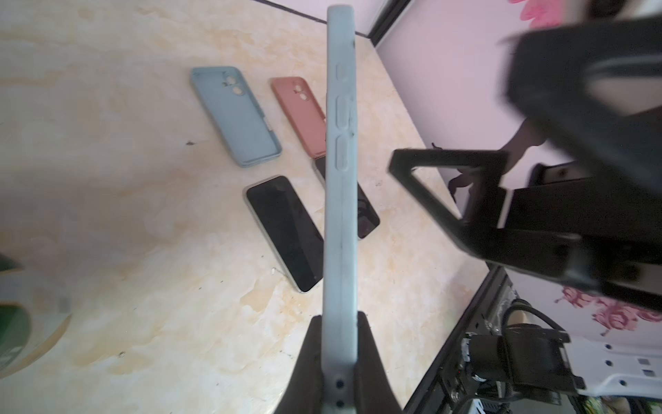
proximity winner the spot at (x=122, y=146) vs the spare blue silicone case located at (x=234, y=115) = spot at (x=122, y=146)
foreground pick, the spot at (x=344, y=185) vs the spot at (x=570, y=188) = spot at (x=344, y=185)
camera range to the spot at (x=567, y=219) (centimeters) = 11.5
the spot at (x=261, y=41) camera range (centimeters) = 42.8
the spot at (x=70, y=348) distance to camera (centimeters) = 17.9
range to the spot at (x=248, y=358) (centimeters) = 24.0
direct distance the spare blue silicone case located at (x=234, y=115)–the spot at (x=261, y=41) (centimeters) = 18.1
